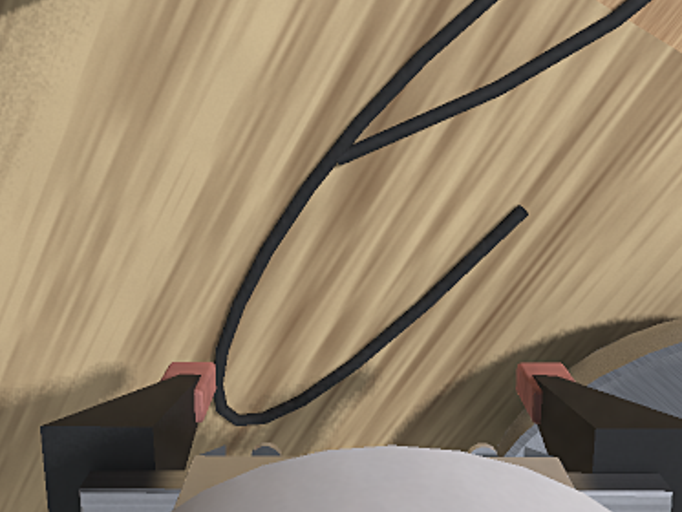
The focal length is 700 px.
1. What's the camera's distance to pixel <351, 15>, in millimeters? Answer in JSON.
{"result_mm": 175}
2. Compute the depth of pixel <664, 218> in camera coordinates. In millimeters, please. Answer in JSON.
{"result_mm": 211}
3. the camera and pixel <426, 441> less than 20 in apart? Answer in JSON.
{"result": true}
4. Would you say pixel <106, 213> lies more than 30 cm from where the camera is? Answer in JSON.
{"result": false}
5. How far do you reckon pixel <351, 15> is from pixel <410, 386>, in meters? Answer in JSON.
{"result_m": 0.126}
